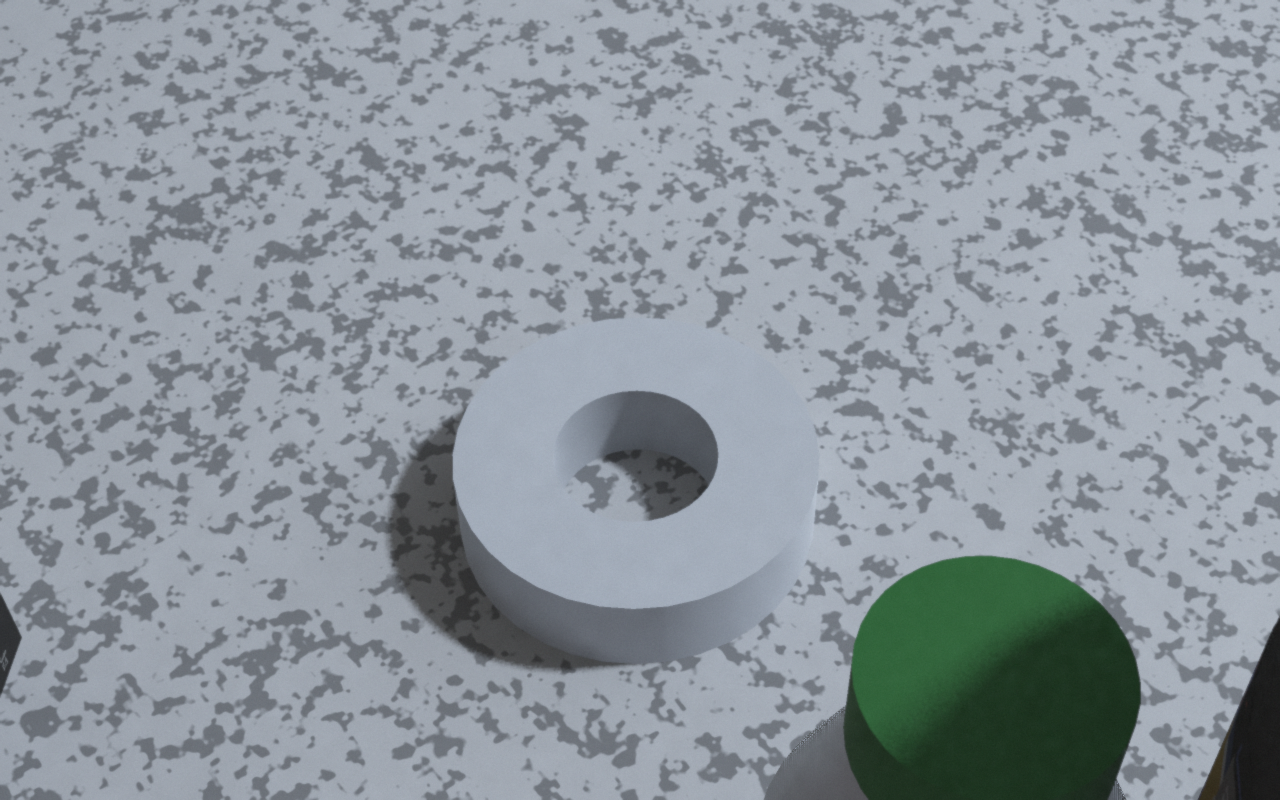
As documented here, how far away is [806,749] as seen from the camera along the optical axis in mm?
236

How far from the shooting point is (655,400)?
15.32 inches

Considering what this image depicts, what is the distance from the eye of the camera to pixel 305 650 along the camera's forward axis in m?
0.37

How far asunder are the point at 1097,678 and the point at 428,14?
0.33 meters

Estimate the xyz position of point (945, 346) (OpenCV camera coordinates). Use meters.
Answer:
(0.066, -0.011, 0.419)

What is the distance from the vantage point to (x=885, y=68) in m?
0.48

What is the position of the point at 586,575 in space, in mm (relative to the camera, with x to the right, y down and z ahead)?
(-10, 32, 360)

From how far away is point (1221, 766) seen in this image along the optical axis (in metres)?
0.20

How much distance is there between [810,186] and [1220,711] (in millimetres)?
155

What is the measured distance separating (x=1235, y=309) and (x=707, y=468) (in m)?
0.12

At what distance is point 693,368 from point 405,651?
80mm

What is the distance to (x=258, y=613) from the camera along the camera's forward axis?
1.240 ft

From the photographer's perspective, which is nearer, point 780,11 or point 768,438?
point 768,438

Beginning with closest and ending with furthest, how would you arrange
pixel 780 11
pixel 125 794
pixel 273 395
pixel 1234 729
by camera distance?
pixel 1234 729 < pixel 125 794 < pixel 273 395 < pixel 780 11

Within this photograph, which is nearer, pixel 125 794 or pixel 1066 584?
pixel 1066 584

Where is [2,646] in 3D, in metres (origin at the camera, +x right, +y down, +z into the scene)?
(-0.119, 0.046, 0.365)

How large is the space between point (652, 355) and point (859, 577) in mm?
61

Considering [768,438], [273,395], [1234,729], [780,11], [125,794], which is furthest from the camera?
[780,11]

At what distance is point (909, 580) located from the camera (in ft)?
0.69

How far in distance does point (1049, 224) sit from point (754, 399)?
0.10 meters

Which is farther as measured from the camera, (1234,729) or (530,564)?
(530,564)

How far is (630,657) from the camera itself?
36.8 cm

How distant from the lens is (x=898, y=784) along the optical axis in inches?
7.89
